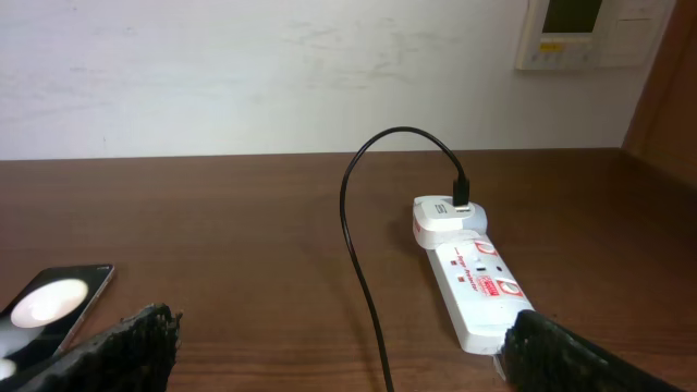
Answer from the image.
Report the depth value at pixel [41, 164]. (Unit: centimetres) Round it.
~58cm
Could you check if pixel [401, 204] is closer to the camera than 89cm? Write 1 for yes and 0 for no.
1
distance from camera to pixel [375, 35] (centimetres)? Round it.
~53cm
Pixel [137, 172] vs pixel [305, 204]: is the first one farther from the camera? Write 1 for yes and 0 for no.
1
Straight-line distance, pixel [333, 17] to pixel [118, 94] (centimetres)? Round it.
~36cm
